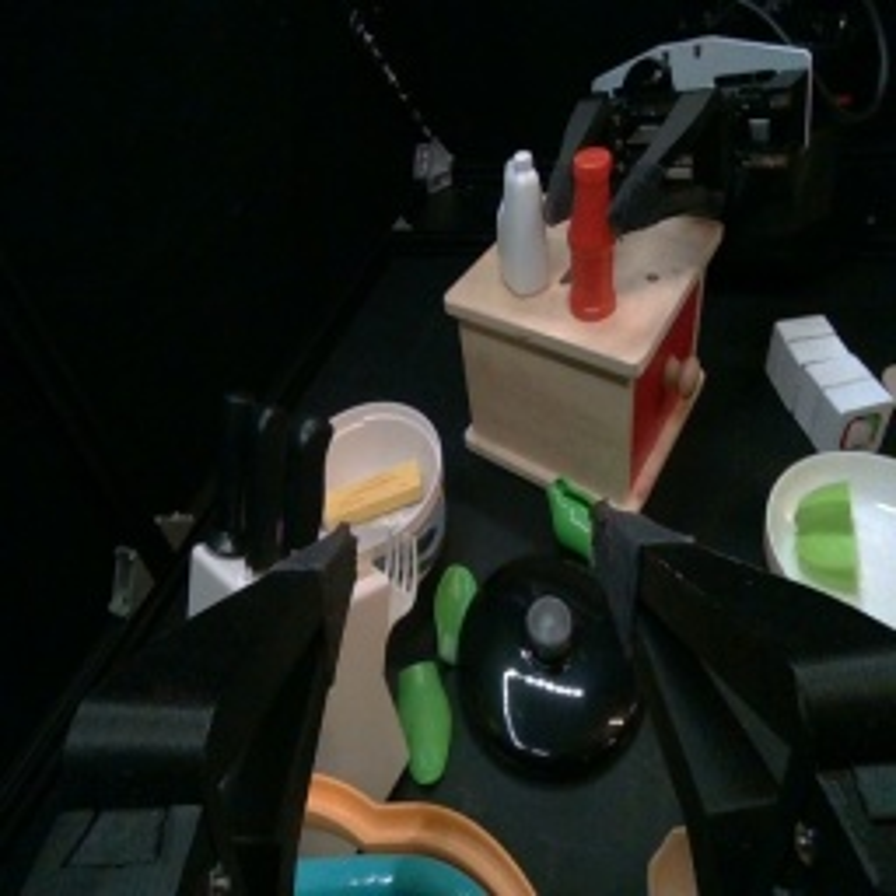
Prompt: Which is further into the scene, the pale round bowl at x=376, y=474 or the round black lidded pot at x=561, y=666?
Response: pale round bowl

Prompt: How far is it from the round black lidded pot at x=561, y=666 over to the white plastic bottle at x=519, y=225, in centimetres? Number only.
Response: 20

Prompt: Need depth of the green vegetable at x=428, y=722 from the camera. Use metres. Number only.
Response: 0.32

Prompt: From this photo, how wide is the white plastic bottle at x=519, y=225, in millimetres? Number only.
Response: 29

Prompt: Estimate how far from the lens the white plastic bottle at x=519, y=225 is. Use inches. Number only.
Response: 14

